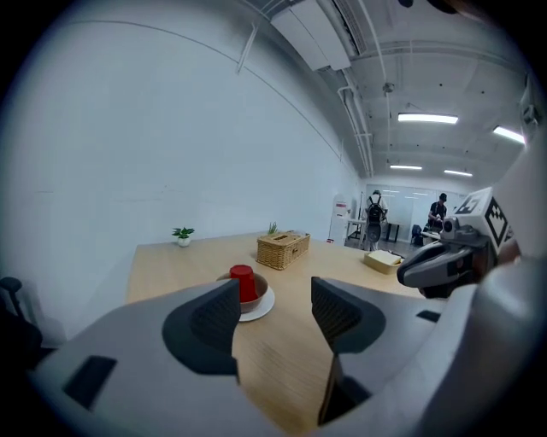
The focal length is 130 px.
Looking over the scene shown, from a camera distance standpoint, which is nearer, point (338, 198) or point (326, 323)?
point (326, 323)

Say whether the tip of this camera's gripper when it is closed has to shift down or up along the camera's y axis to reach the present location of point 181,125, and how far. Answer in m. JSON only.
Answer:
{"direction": "up", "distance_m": 0.564}

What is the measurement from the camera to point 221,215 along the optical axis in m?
0.802

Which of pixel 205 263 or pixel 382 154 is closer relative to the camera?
pixel 205 263

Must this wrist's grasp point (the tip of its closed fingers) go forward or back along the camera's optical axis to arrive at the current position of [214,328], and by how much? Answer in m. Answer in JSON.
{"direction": "back", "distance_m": 0.055}

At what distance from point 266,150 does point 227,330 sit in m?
1.165

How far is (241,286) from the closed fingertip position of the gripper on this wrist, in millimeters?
170

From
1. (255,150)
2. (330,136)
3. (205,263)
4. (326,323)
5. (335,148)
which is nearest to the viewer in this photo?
(326,323)

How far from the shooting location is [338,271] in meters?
0.443

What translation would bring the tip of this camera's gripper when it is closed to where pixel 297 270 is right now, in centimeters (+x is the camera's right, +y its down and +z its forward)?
(7.1, 14.6, 33.7)

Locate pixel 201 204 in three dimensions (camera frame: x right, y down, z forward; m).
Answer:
(-0.444, -0.073, 0.698)

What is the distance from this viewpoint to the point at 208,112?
626 millimetres

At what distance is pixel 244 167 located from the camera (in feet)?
2.932

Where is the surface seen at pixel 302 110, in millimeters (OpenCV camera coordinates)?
(344, -1381, 1376)

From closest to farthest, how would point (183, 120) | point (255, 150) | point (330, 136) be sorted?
point (183, 120) < point (255, 150) < point (330, 136)

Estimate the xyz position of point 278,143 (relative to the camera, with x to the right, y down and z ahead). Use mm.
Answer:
(17, -696, 1132)

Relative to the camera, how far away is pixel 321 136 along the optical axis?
183.0 centimetres

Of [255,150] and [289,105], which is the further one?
[289,105]

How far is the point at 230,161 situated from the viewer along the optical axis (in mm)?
808

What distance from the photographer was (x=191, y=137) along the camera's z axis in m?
0.597

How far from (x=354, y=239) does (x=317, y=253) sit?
4.312m

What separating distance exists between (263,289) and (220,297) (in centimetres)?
23.4

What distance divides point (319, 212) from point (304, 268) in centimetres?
164.1

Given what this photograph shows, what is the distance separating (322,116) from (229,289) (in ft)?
8.549

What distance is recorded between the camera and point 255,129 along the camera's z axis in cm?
92.0

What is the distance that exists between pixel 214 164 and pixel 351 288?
875 millimetres

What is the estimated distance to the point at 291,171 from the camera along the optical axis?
1324mm
